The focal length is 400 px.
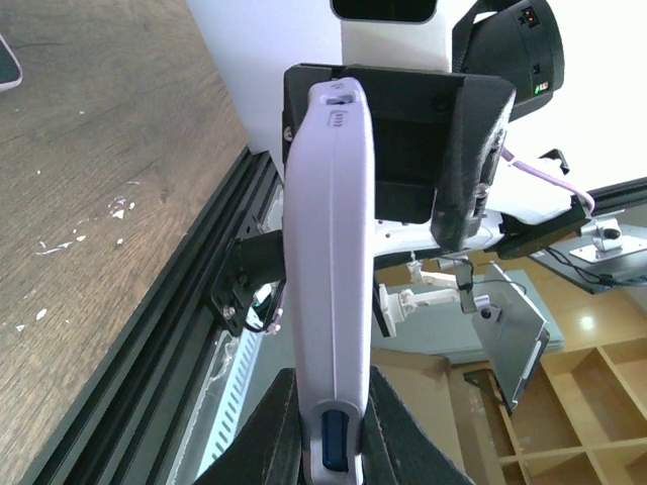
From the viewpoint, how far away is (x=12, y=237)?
23.8 centimetres

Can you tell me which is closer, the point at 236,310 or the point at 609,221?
the point at 236,310

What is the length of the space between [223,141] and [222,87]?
0.369 ft

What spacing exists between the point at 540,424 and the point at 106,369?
3769 millimetres

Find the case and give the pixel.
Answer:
(329,202)

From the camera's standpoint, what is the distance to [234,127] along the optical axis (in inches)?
24.62

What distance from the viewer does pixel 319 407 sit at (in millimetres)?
67

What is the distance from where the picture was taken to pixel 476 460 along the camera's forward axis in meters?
3.156

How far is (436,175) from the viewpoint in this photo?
0.182 m

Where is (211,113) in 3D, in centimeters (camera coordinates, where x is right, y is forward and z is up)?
(-16.4, 55.9, 18.8)

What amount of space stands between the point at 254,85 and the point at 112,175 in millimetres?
411

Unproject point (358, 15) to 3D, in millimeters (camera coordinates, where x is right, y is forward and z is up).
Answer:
(12, 160, 94)

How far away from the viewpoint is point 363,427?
0.228 ft

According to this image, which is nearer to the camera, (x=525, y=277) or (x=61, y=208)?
(x=61, y=208)

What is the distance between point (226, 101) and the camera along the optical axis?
625 mm

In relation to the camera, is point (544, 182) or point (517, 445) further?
point (517, 445)

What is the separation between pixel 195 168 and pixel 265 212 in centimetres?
18.3

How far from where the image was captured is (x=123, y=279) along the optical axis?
317 mm
